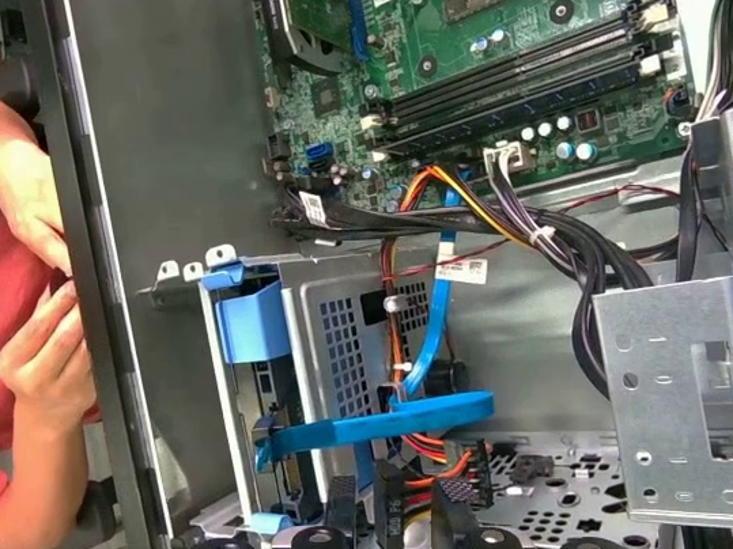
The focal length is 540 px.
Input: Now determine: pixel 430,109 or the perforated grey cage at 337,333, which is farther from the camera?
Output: That would be pixel 430,109.
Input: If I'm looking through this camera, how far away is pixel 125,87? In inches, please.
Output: About 10.5in from the camera.
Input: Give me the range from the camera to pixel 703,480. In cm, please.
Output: Its depth is about 13.0cm.
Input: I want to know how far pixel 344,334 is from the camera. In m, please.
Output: It's roughly 0.244m from the lens.
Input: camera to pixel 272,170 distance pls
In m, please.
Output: Looks like 0.367m.
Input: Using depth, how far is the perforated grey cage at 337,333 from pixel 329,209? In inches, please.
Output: Roughly 2.7in.
